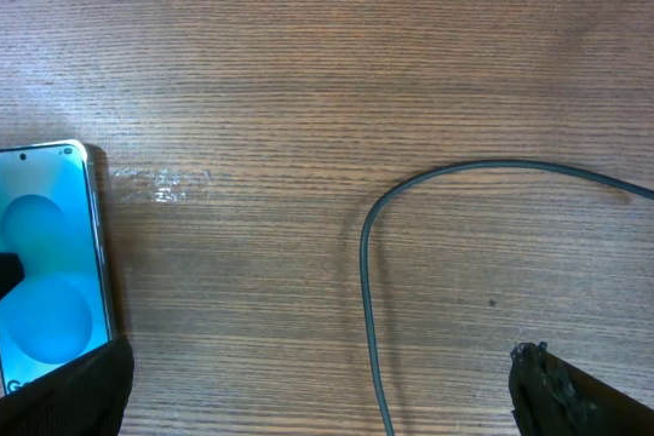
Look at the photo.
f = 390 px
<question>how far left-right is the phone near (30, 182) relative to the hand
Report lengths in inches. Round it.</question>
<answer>left 6 in</answer>
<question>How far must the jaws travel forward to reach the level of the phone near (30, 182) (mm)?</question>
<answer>123 mm</answer>
